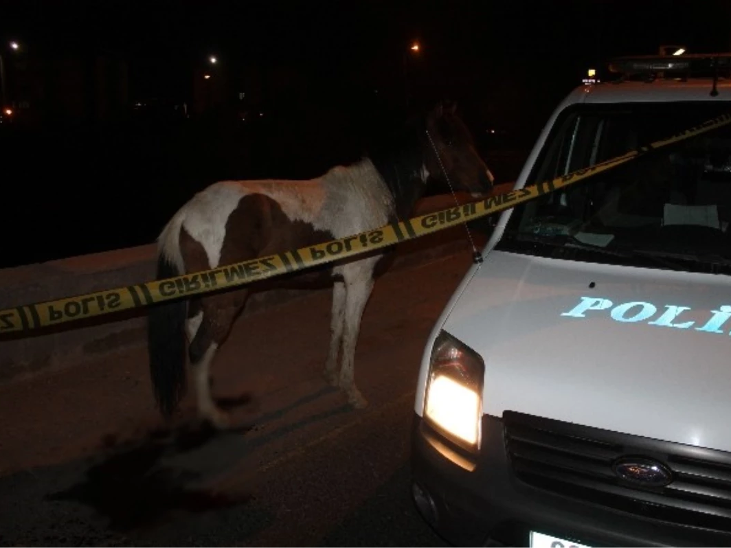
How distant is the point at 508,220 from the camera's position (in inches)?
151

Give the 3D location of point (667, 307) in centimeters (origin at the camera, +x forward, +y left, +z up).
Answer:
(287, -118, -13)

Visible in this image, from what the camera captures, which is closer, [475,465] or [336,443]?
[475,465]

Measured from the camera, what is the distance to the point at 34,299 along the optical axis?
538cm

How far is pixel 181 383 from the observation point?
4.68 meters

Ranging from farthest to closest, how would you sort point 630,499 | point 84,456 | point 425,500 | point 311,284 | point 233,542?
1. point 311,284
2. point 84,456
3. point 233,542
4. point 425,500
5. point 630,499

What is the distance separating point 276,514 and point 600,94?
2.88m

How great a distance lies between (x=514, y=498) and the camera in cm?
250

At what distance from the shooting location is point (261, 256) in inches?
192

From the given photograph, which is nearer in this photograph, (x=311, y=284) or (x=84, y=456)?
(x=84, y=456)

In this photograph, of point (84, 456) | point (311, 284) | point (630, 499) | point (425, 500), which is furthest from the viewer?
point (311, 284)

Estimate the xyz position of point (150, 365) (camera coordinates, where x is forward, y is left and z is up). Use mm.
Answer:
(4641, 1369, -585)

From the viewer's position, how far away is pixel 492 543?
257cm

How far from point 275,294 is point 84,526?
13.0 ft

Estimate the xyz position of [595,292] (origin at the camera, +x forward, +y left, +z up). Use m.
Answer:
(3.05, -0.96, -0.08)

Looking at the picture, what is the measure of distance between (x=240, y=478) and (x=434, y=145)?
2752 mm

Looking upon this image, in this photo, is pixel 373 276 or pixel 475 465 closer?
pixel 475 465

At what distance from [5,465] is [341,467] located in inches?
78.8

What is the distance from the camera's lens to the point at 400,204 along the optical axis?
5.57m

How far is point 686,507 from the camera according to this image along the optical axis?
91.2 inches

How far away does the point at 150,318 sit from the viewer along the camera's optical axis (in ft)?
15.2

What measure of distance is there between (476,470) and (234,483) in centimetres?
204

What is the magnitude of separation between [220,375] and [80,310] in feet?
7.56
